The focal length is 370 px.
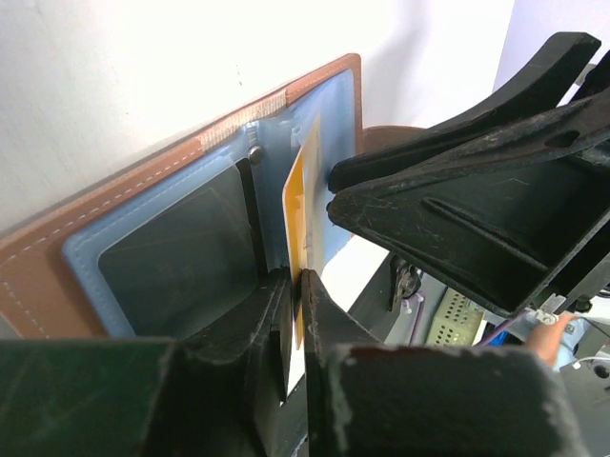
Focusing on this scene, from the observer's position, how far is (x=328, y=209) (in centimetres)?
14.8

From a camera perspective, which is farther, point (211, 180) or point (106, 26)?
point (211, 180)

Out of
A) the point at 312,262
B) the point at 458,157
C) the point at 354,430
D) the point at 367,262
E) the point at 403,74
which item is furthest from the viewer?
the point at 367,262

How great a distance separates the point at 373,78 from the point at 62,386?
0.194 meters

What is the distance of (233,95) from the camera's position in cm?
11.3

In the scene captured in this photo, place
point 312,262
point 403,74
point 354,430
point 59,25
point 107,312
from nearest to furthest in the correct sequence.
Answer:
point 354,430 → point 59,25 → point 107,312 → point 312,262 → point 403,74

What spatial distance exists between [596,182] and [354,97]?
10.2cm

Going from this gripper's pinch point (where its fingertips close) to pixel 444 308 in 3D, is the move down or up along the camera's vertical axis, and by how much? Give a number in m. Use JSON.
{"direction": "down", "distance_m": 0.138}

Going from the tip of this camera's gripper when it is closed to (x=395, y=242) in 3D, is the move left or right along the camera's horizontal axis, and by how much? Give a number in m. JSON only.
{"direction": "right", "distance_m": 0.038}

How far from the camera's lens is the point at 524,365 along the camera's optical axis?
34 millimetres

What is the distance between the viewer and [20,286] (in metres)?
0.076

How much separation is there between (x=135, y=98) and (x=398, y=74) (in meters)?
0.175

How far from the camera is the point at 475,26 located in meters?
0.345

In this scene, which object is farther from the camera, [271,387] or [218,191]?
[218,191]

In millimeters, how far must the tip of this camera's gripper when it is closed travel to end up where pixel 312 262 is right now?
18

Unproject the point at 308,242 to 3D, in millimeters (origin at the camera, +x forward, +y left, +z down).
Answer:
(158, 0, 4)

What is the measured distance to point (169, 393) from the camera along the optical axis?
0.104ft

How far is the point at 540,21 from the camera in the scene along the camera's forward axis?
0.486 metres

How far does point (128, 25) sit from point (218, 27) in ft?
0.090

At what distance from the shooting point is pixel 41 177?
0.075m

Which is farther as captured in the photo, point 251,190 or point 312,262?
point 312,262

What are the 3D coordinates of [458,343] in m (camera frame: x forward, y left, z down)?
(0.712, -0.287, 0.213)

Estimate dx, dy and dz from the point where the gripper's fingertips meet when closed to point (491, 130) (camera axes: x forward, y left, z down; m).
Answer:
(0.014, -0.085, -0.061)

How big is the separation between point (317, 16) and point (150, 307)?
0.381 ft

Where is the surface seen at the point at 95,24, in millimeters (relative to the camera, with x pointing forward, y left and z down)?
(75, 43, -42)

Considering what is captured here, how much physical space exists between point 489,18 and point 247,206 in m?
0.398

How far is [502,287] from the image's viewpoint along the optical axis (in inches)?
5.66
